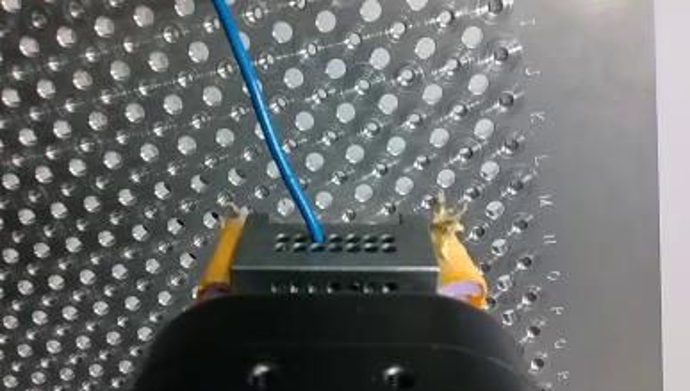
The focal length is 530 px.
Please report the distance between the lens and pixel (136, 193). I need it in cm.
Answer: 27.4 cm
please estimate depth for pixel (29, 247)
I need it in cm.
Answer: 29.1 cm
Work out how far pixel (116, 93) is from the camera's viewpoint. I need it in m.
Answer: 0.257 m
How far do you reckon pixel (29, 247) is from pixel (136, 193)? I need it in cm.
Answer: 7.4 cm
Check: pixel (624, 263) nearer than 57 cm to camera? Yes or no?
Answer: yes
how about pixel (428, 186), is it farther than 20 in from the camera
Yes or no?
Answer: no
